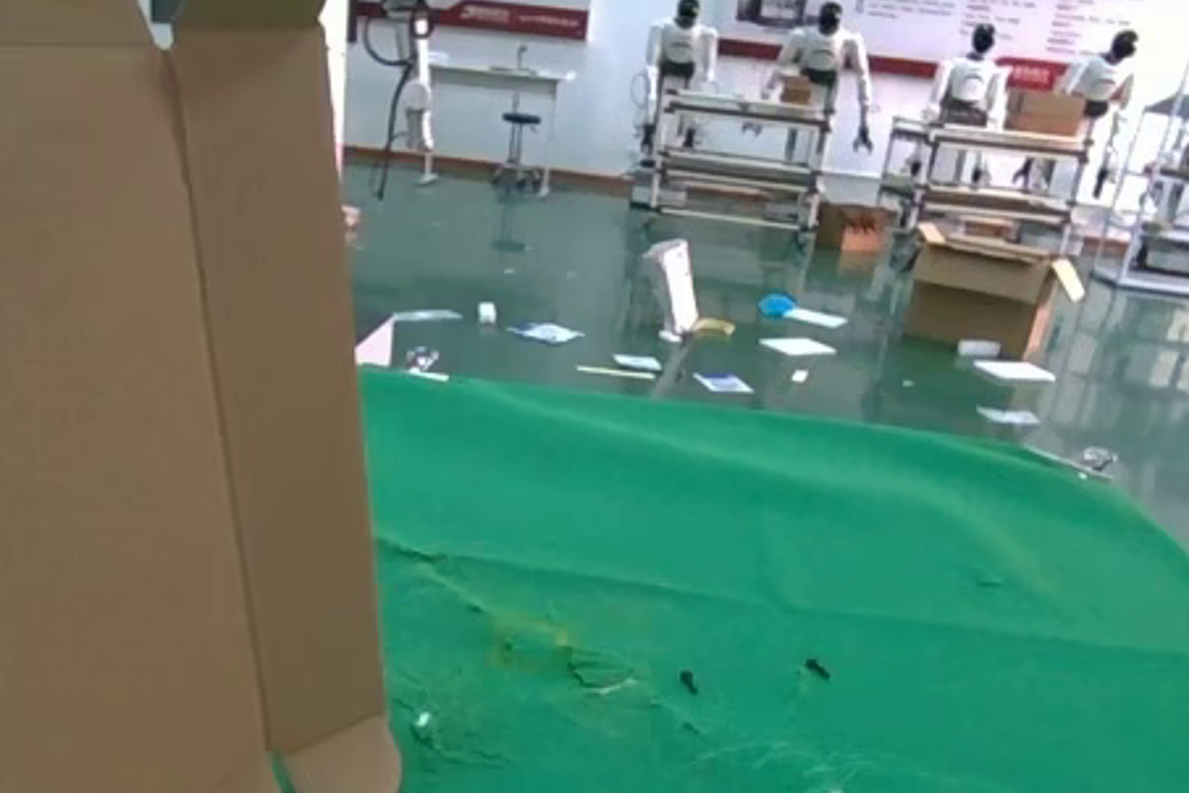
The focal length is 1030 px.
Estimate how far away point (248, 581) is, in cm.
32.7
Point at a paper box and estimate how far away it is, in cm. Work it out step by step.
Position in the image: (1035, 111)
Edge pixels: (1009, 110), (1082, 117)
Size in pixels = sqrt((1082 - 1009)**2 + (117 - 110)**2) = 73 px
True size ~ 39.8 cm
Distance = focal length * true size / size in pixels = 1030 * 39.8 / 73 = 561.6 cm
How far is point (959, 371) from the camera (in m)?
4.154
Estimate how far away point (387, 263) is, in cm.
472.9
